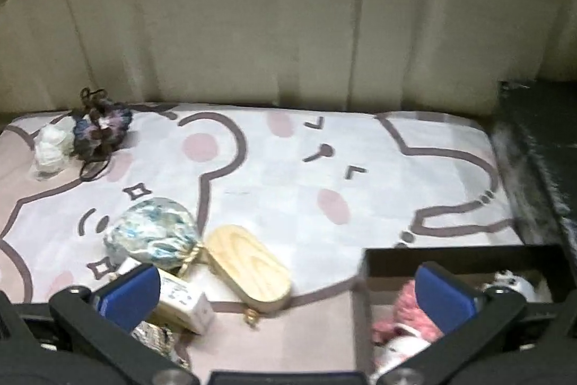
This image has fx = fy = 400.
Q1. What distance separates the small labelled box at (183, 297) from the camera?
Options: 0.286 metres | 0.161 metres
A1. 0.286 metres

Q2. What distance separates the oval wooden box at (251, 268) from the camera?
Options: 0.340 metres | 0.099 metres | 0.183 metres
A2. 0.340 metres

Q3. What distance separates the white yarn ball at (52, 148) from the camera?
Options: 0.434 metres | 0.814 metres
A3. 0.434 metres

Q4. What distance separates the blue-green pouch at (151, 231) from the camera?
Options: 0.355 metres | 0.232 metres | 0.545 metres | 0.837 metres
A4. 0.355 metres

Q5. What distance separates the black tray at (463, 257) from the camera?
Options: 0.632 metres | 0.313 metres
A5. 0.313 metres

Q6. What distance separates the cartoon mat at (283, 162) from the camera?
Options: 0.729 metres | 1.169 metres | 0.455 metres
A6. 0.455 metres

Q7. With the gripper opened to 0.027 metres, will the oval wooden box at (251, 268) fit between the fingers?
Options: Yes | No
A7. No

